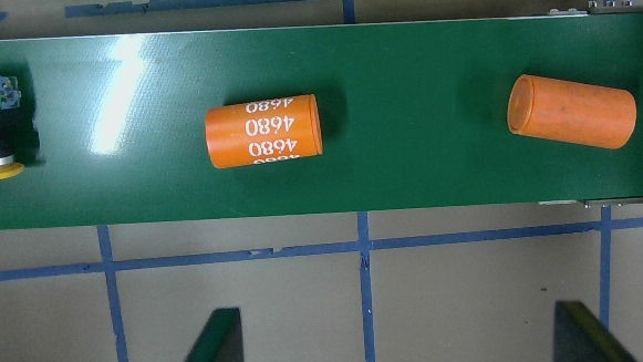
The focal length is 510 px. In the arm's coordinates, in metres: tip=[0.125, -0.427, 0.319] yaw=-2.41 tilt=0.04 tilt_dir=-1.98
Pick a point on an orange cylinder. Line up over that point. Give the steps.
Orange cylinder: at (551, 109)
Spot straight below the gripper: (362, 172)
Error right in the picture ≈ 0.141 m
Error up in the picture ≈ 0.049 m
Picture right, in the arm's axes = (cos(yaw), sin(yaw)) = (cos(-2.41), sin(-2.41)) = (-0.744, -0.668)
Picture up, in the arm's axes = (-sin(yaw), cos(yaw)) = (0.668, -0.744)
Move = error right × picture right + error up × picture up = 0.141 × (-0.744, -0.668) + 0.049 × (0.668, -0.744) = (-0.072, -0.131) m
Target = tip + move = (0.125, -0.427) + (-0.072, -0.131) = (0.053, -0.558) m
Distance to move = √((-0.072)² + (-0.131)²) = 0.149 m
Lined up to begin with (within 0.02 m)? 0.149 ≥ 0.02, so no
